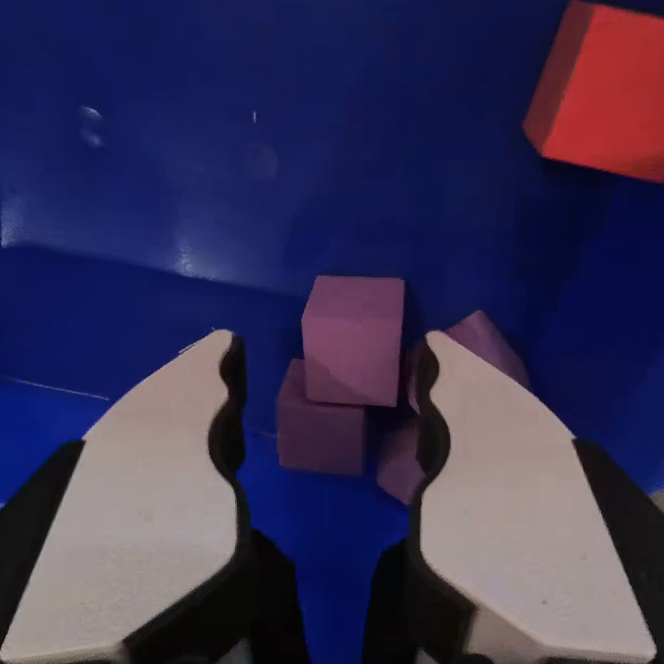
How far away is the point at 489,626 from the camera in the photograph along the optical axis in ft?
0.204

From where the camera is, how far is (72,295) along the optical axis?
0.567ft

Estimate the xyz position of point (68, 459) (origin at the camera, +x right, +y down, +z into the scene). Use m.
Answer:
(-0.042, 0.021, 0.087)

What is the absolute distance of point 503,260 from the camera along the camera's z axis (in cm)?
14.7

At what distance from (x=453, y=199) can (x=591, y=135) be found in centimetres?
4.0

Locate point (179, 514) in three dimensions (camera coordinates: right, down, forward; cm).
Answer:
(-2.2, 2.7, 7.6)

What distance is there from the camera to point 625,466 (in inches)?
4.55

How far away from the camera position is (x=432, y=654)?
0.238 feet

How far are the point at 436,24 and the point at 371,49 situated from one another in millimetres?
15

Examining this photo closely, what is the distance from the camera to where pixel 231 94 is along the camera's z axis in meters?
0.137

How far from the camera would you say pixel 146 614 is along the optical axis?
0.062 metres

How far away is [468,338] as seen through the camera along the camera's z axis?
148 millimetres

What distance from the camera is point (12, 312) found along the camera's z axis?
18.0 cm

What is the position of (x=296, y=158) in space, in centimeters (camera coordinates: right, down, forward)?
(-0.9, -4.3, 14.2)
